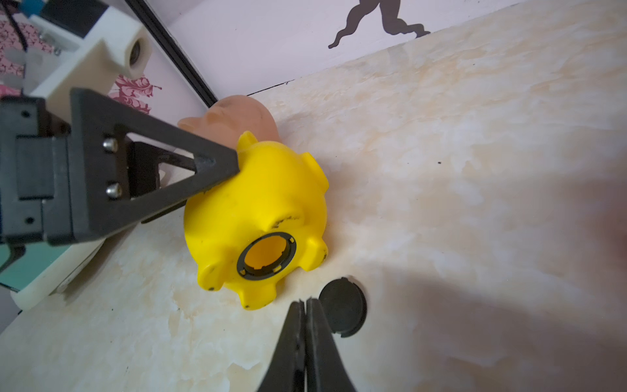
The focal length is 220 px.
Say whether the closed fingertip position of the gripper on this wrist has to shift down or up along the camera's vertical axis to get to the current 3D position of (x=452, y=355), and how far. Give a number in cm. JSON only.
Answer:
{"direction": "down", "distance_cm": 3.5}

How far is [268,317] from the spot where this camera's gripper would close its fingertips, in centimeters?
10.6

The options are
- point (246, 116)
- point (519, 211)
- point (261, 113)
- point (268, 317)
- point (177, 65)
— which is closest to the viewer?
point (519, 211)

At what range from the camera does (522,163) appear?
0.17m

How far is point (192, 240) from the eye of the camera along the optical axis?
13.7cm

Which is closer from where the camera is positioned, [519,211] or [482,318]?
[482,318]

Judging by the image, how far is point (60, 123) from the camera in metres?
0.11

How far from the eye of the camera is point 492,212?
0.512 ft

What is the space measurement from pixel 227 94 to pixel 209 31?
0.557 ft

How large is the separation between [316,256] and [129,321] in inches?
10.00

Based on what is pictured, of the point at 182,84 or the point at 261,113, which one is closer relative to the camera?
the point at 261,113

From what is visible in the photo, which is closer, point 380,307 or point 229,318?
point 380,307

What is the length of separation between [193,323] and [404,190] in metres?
0.23

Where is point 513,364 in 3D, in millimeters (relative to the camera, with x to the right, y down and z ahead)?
(103, 82, 109)

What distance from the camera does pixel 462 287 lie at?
0.14 meters

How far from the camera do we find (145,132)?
0.12 m

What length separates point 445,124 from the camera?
0.23m

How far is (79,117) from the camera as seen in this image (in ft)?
0.33

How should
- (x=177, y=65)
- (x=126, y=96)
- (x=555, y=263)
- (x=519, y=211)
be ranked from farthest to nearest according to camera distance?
(x=177, y=65), (x=126, y=96), (x=519, y=211), (x=555, y=263)

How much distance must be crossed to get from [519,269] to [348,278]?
0.346 ft

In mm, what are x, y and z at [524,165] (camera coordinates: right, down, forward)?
(166, -16, 167)

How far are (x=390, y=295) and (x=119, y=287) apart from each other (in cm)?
37.1

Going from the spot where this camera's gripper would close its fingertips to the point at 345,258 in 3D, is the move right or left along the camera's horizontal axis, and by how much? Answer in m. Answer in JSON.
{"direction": "right", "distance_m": 0.033}

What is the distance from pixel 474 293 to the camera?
0.13 metres

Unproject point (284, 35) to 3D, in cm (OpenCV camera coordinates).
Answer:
(-5.0, -33.7, 51.8)

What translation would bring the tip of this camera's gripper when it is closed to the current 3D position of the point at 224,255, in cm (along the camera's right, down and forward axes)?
(-5.1, -1.3, 4.0)

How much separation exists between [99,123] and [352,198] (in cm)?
19.2
